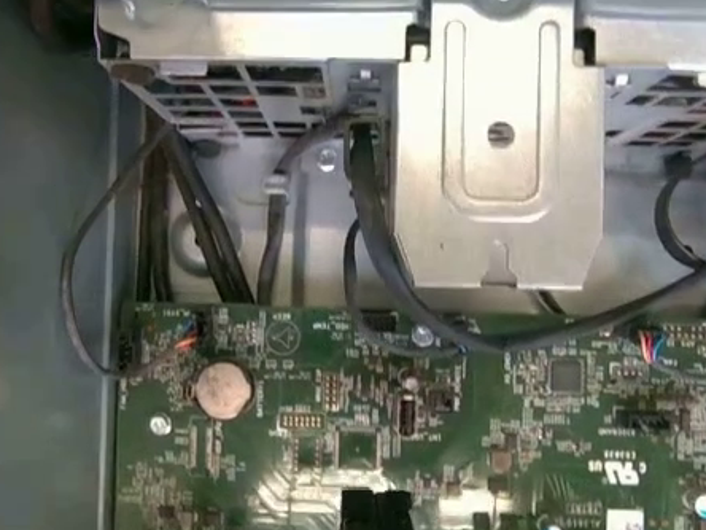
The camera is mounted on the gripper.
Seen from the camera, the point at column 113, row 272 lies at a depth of 9 in.
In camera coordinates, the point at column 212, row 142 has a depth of 9 in.
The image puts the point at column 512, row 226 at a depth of 6 in.
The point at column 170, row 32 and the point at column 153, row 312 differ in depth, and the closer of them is the point at column 170, row 32.
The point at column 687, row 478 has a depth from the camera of 9 in.
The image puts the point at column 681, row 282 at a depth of 8 in.
